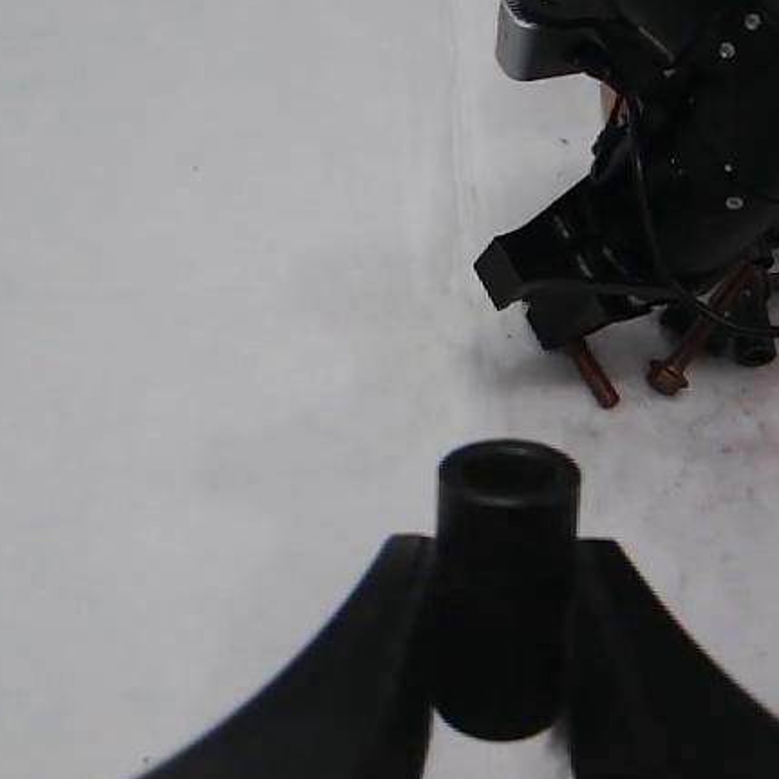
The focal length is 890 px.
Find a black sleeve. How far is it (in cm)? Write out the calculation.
Location: (510, 597)
Opposite edges: (487, 739), (513, 440)
Span in the image = sqrt((513 - 487)**2 + (739 - 440)**2) = 300 px
Physical span ~ 3.7 cm
Distance = focal length * physical span / span in the image = 890 * 3.7 / 300 = 11.0 cm
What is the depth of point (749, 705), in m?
0.078
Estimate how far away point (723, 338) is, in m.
0.425
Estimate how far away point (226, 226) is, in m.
0.411
